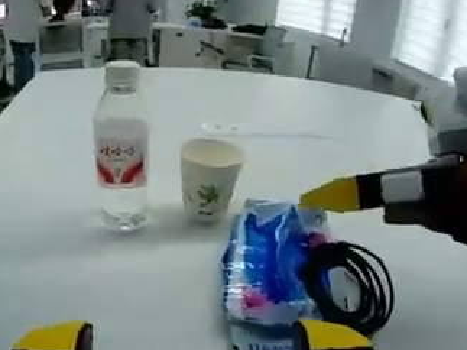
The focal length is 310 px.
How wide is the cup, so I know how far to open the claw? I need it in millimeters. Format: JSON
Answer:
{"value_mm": 56}
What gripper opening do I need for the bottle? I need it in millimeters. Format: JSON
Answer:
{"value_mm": 49}
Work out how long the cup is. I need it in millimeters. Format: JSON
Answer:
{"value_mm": 95}
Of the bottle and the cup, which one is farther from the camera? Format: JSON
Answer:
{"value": "cup"}
